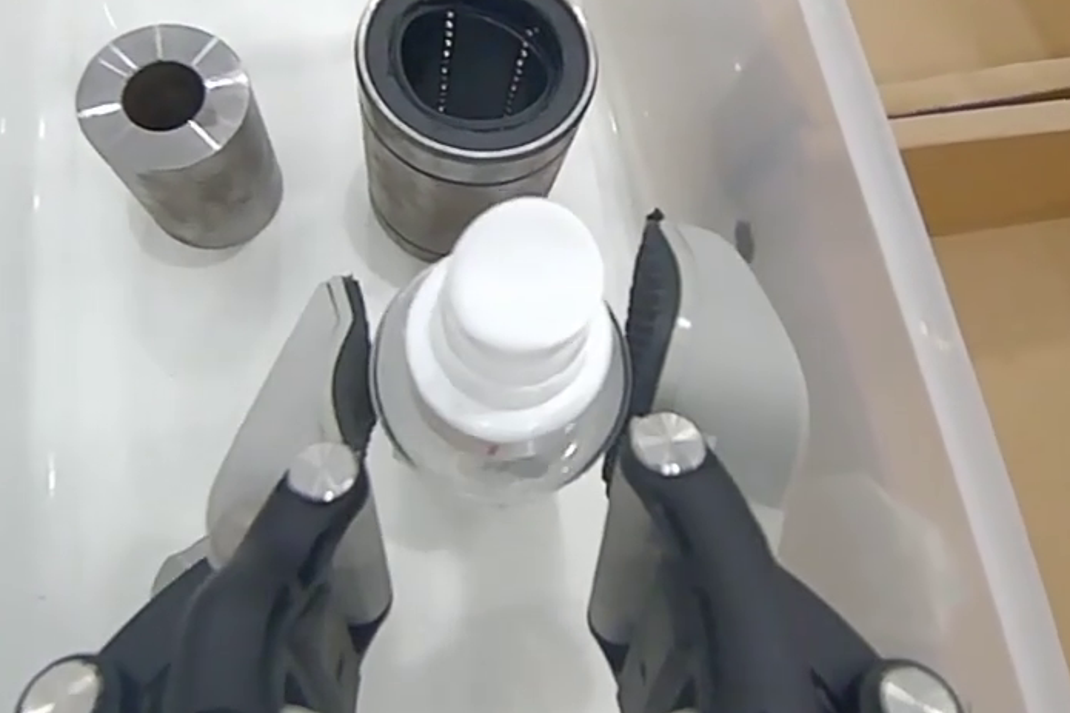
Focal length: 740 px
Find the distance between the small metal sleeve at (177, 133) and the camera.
Around 16.2 cm
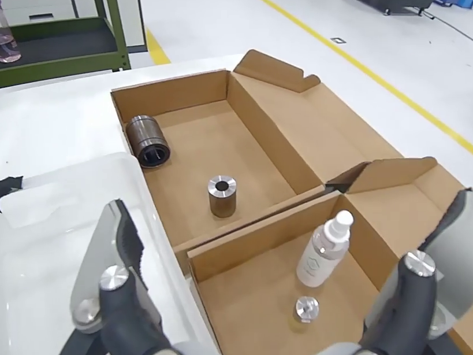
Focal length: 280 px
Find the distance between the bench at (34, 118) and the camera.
Around 48.5 cm
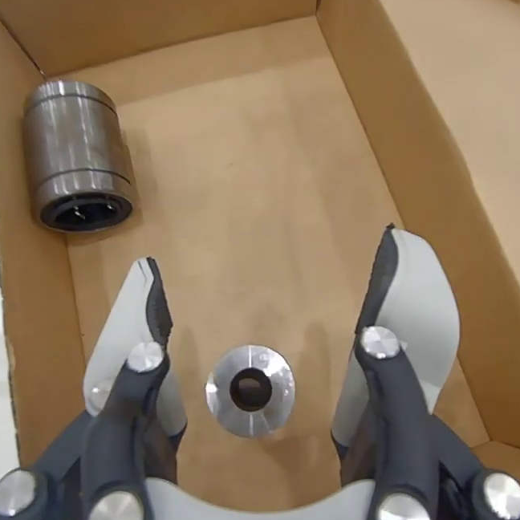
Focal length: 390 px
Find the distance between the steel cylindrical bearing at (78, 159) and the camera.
Around 19.3 cm
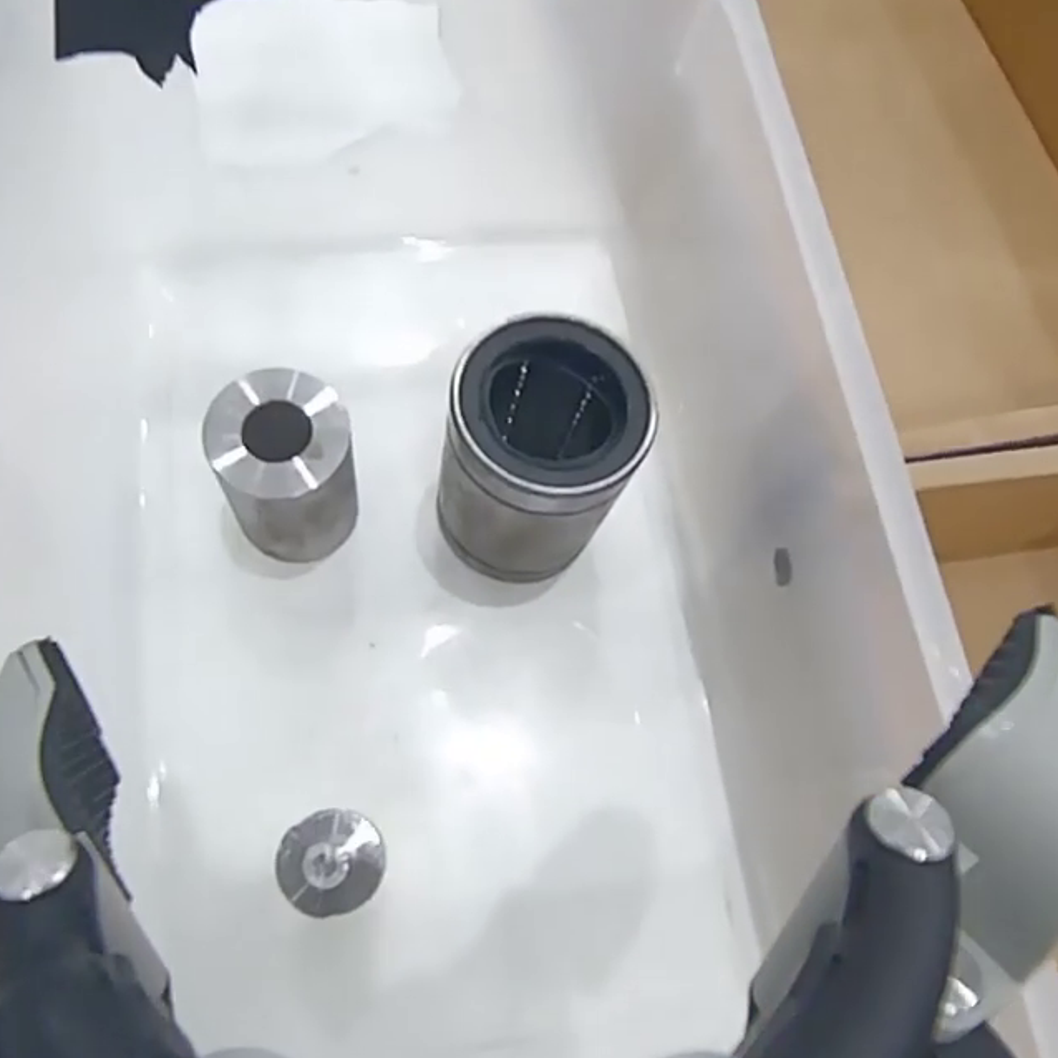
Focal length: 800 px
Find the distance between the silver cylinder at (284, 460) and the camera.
Around 20.2 cm
